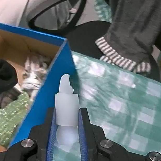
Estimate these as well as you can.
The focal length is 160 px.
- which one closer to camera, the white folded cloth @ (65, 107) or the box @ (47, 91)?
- The white folded cloth.
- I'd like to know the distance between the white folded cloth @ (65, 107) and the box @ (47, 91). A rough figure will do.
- 16 centimeters.
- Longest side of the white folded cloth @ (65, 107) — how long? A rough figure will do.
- 6 centimeters.
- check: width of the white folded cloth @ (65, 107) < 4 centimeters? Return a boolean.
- True
